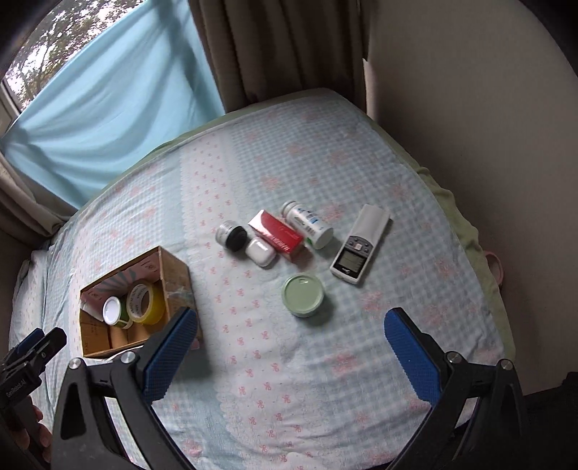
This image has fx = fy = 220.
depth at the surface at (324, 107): 606 millimetres
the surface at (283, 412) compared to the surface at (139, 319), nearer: the surface at (283, 412)
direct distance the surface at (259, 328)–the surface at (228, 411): 172 millimetres
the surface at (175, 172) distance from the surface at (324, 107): 512 millimetres
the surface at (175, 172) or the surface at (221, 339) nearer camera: the surface at (221, 339)
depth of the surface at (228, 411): 303 millimetres
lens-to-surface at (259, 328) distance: 367 millimetres
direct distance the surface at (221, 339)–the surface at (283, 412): 172 millimetres
